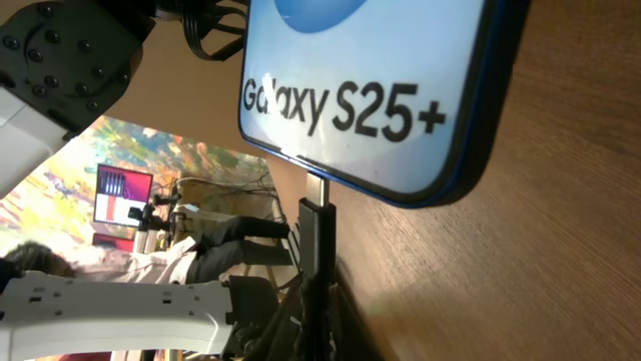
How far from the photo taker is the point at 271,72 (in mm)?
79

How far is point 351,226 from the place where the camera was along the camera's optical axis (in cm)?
47.2

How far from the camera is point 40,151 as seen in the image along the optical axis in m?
0.20

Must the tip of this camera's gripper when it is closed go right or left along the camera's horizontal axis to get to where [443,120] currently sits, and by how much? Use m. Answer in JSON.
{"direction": "right", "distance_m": 0.017}

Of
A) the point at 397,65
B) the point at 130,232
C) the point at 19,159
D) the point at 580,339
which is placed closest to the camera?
the point at 397,65

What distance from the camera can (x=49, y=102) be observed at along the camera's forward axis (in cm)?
18.1

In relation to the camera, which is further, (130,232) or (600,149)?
(130,232)

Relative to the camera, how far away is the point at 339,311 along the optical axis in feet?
0.24

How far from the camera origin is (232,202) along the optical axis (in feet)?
7.67

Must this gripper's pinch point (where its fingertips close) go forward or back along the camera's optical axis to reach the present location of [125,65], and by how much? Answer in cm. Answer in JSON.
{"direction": "forward", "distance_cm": 8.7}

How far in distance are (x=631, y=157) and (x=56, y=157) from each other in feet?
8.79

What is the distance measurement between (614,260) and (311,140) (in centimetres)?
25.3

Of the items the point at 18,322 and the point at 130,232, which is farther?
the point at 130,232

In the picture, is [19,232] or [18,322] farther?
[19,232]

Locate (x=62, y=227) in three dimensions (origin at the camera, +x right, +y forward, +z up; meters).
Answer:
(-1.791, 2.259, -0.334)

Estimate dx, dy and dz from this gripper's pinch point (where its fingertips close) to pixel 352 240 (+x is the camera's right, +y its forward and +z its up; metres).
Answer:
(0.049, 0.368, -0.051)

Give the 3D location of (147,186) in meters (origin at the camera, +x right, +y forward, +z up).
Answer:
(-1.158, 2.204, -0.044)

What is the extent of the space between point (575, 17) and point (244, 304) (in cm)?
40.5

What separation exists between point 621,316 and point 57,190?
9.058 ft

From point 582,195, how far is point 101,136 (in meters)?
2.51

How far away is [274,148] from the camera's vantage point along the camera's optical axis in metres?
0.08

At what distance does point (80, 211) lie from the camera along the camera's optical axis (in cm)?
225.8

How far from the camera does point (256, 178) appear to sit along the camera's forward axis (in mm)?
2552

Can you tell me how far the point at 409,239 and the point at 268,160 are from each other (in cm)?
51.7

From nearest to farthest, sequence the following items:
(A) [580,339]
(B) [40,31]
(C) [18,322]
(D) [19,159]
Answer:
1. (B) [40,31]
2. (D) [19,159]
3. (A) [580,339]
4. (C) [18,322]

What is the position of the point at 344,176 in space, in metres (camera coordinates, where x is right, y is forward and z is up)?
(0.005, 0.058, 0.000)

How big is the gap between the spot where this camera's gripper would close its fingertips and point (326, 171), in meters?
0.05
